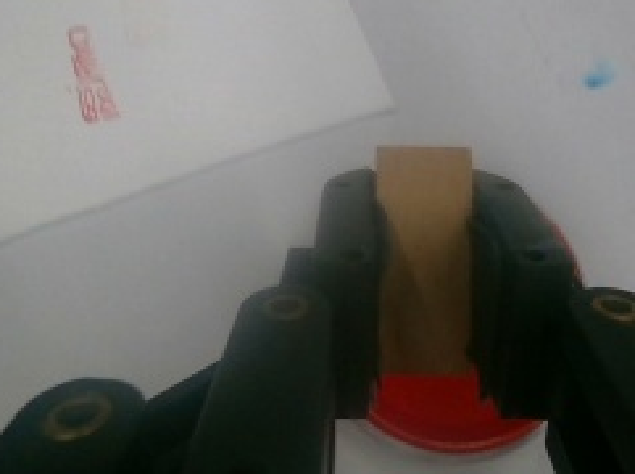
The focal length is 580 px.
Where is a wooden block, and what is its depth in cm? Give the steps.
Pixel: (422, 175)
Endpoints: (424, 148), (424, 372)
Size in the image = 372 - 148 = 224 px
Physical size ≈ 3.6 cm
Distance from the camera = focal length × physical size / size in the image = 580 × 3.6 / 224 = 9.3 cm
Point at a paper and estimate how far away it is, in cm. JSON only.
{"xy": [106, 38], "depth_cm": 17.6}
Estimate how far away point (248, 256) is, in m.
0.17
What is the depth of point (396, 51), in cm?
19.0
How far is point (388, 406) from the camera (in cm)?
14.6
